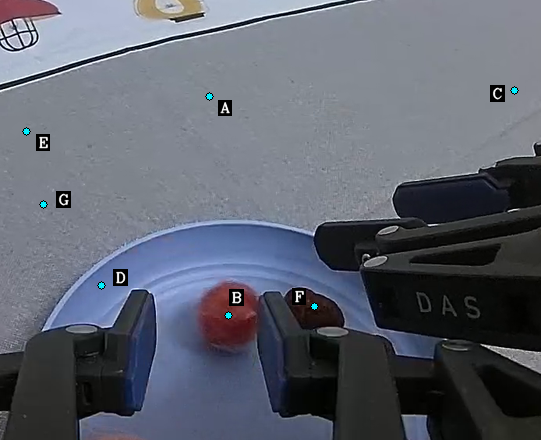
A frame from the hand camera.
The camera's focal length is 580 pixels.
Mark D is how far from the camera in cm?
26.0 centimetres
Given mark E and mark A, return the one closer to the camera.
mark E
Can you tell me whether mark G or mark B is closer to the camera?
mark B
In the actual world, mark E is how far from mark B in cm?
18.0 centimetres
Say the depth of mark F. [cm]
28.5 centimetres
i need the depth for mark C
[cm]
51.6 centimetres
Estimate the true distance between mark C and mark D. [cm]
43.1 centimetres
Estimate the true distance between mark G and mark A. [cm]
14.9 centimetres
